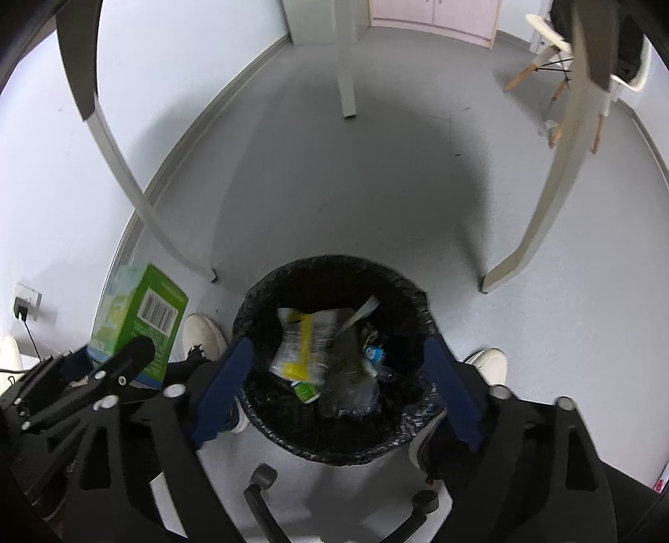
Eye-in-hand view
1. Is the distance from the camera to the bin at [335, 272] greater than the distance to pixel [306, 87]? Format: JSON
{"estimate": false}
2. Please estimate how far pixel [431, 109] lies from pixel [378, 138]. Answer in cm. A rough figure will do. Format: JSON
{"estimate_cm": 26}
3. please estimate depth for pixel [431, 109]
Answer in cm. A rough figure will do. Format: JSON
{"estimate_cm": 73}
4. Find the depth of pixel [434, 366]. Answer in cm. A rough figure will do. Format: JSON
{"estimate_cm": 9}
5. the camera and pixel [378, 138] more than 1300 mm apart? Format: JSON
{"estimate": false}
